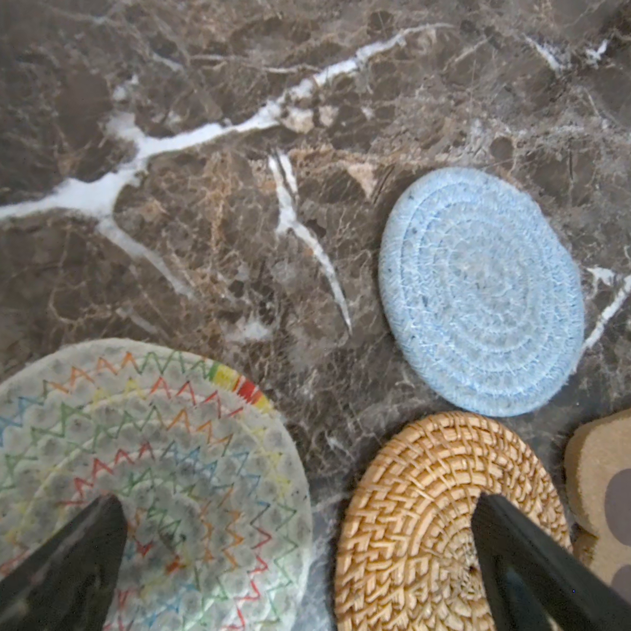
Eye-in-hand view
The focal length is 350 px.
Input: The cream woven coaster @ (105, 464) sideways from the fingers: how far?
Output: Roughly 6 cm left for the cream woven coaster @ (105, 464).
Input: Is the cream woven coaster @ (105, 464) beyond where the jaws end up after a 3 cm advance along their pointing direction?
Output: no
